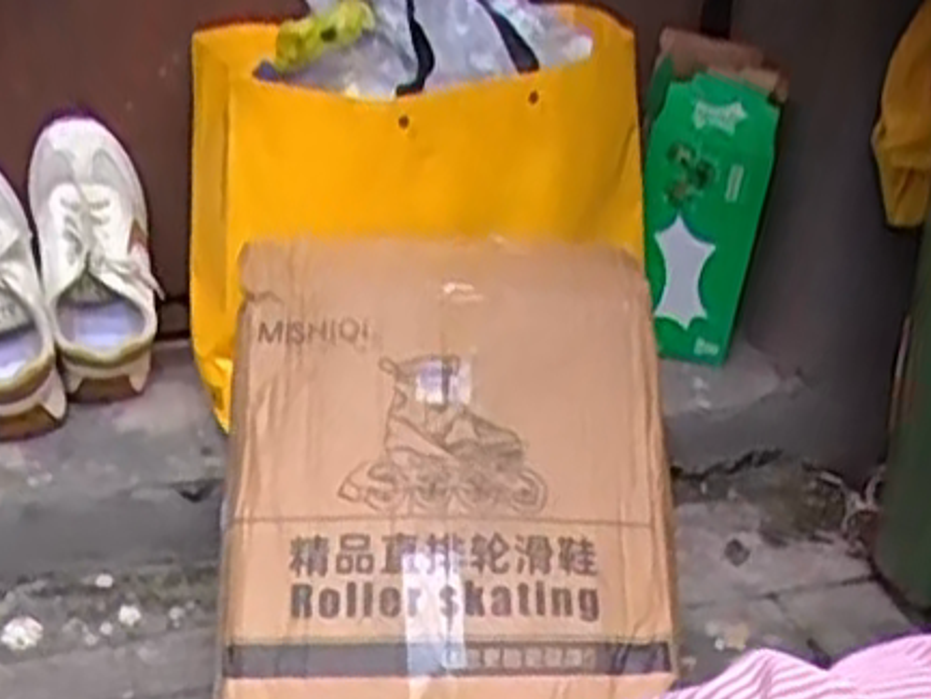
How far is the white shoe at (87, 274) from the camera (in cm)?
125.6
